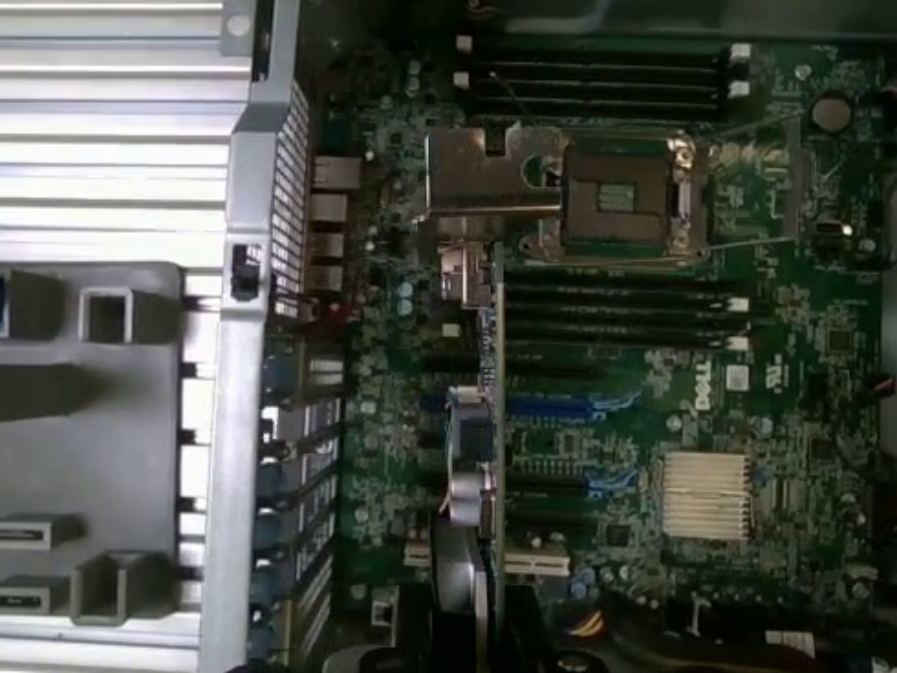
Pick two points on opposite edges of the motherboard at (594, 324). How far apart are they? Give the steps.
True span ≈ 28.5 cm
Endpoints: (346, 324), (878, 326)
Span in pixels = sqrt((878 - 346)^2 + (326 - 324)^2) = 532 px
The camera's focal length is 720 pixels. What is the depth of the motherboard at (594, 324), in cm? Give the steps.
Distance from the camera = focal length * true span / span in pixels = 720 * 28.5 / 532 = 38.6 cm
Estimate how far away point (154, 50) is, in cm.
44.0
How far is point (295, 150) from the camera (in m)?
0.299
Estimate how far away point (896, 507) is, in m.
0.373
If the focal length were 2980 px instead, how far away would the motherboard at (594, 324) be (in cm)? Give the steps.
Distance from the camera = focal length * true span / span in pixels = 2980 * 28.5 / 532 = 159.6 cm
